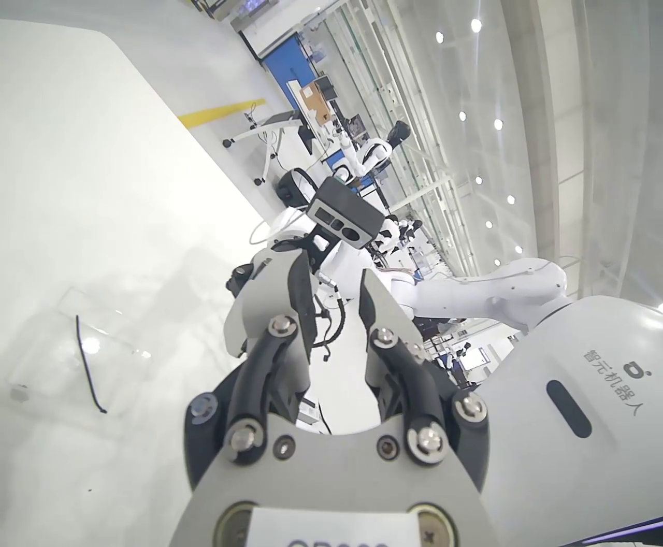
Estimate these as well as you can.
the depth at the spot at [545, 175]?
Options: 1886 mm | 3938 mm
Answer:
3938 mm
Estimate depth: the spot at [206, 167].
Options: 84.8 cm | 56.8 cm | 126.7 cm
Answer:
56.8 cm
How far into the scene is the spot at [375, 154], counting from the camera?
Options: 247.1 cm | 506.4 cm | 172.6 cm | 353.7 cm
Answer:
247.1 cm
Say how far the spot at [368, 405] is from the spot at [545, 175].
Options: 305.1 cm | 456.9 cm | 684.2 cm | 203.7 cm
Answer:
456.9 cm
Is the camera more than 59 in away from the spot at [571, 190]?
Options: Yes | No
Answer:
Yes
